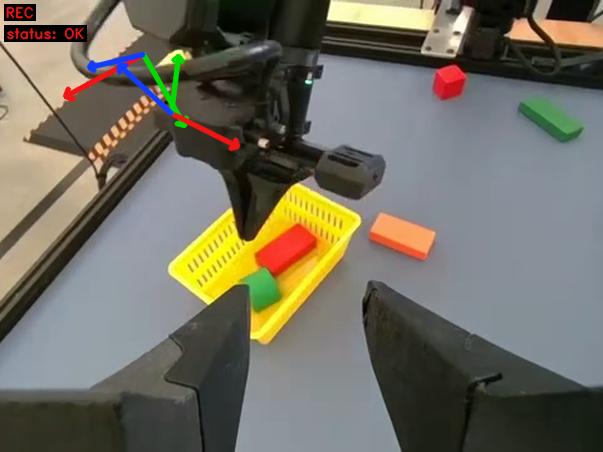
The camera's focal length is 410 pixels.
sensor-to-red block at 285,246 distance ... 16.9 in
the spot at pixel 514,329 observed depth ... 15.0 in
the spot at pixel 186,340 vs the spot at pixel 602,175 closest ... The spot at pixel 186,340
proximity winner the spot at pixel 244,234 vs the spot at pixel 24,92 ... The spot at pixel 244,234
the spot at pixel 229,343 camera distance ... 2.8 in
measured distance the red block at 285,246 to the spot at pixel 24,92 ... 105.2 in
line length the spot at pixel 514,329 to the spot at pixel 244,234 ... 10.2 in
